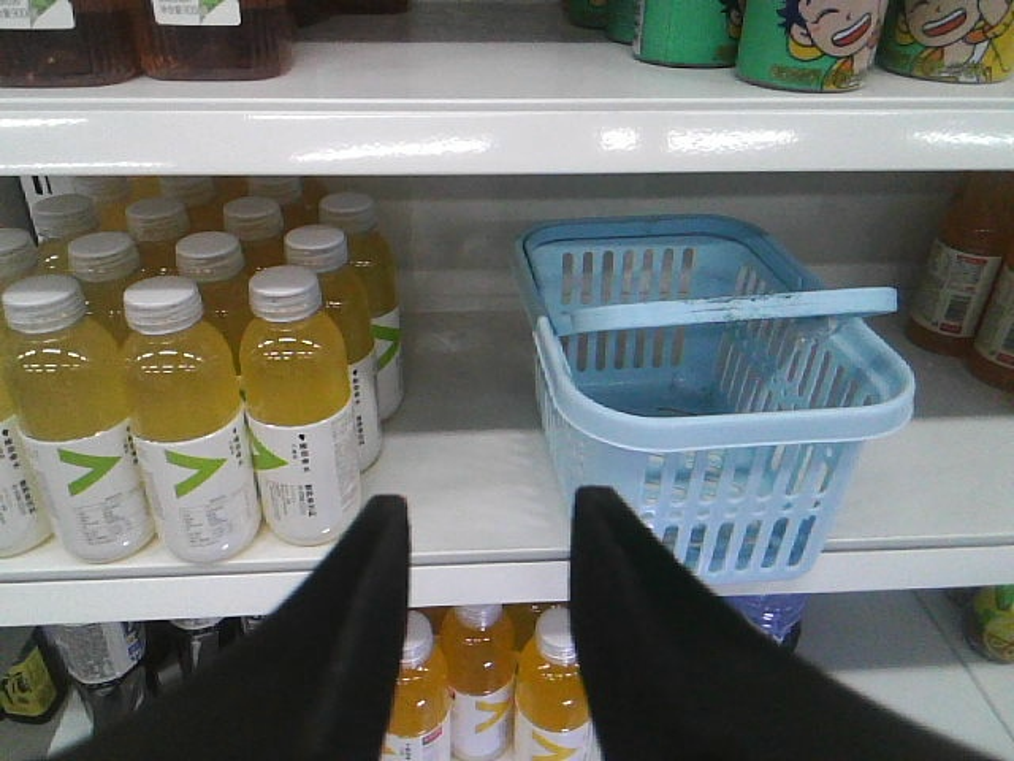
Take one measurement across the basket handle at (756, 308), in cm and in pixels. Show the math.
True size ≈ 17.6 cm
Edges: (557, 321), (896, 299)
Size in pixels = √((896 − 557)² + (321 − 299)²) = 340 px
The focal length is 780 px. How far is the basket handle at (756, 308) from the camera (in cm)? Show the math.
Distance = focal length × true size ÷ size in pixels = 780 × 17.6 ÷ 340 = 40.4 cm
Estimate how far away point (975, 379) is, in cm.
71.0
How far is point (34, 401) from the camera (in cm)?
44.2
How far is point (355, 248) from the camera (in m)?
0.557
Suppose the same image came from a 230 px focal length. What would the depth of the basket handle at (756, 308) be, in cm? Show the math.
Distance = focal length × true size ÷ size in pixels = 230 × 17.6 ÷ 340 = 11.9 cm
